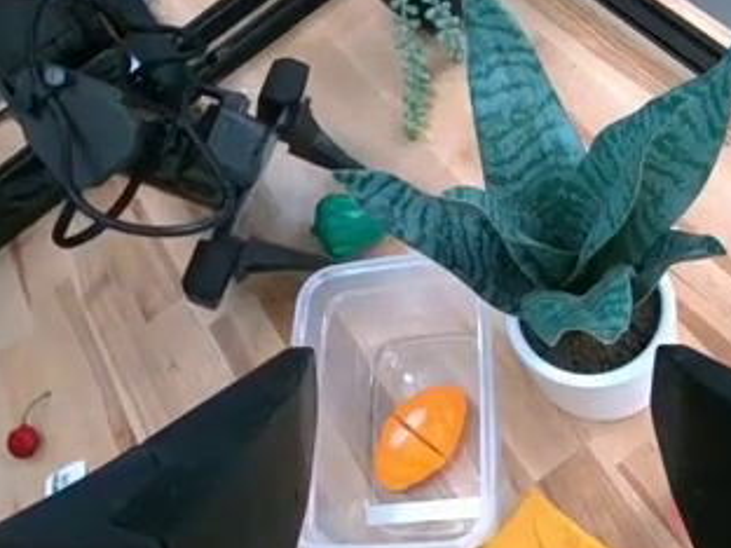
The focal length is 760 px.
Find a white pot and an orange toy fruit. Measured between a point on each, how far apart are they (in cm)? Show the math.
White pot: at (603, 396), depth ≈ 42.6 cm
Orange toy fruit: at (415, 443), depth ≈ 46.9 cm
Offset across the image ≈ 11.2 cm
Depth offset = 46.9 − 42.6 = 4.3 cm
Distance = √(offset across the image² + depth offset²) = √(11.2² + 4.3²) = 12.0 cm
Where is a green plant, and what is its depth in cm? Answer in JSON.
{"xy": [561, 242], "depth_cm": 38.4}
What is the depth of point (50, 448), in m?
0.583
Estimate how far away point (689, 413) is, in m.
0.093
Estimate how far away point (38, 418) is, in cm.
60.0
